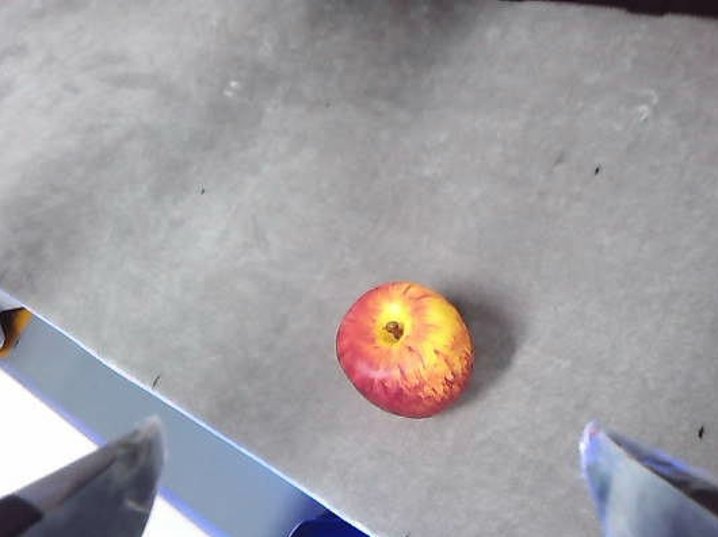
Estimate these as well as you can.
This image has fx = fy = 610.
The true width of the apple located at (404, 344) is 7.6 centimetres.
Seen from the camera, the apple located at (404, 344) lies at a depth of 31.2 centimetres.
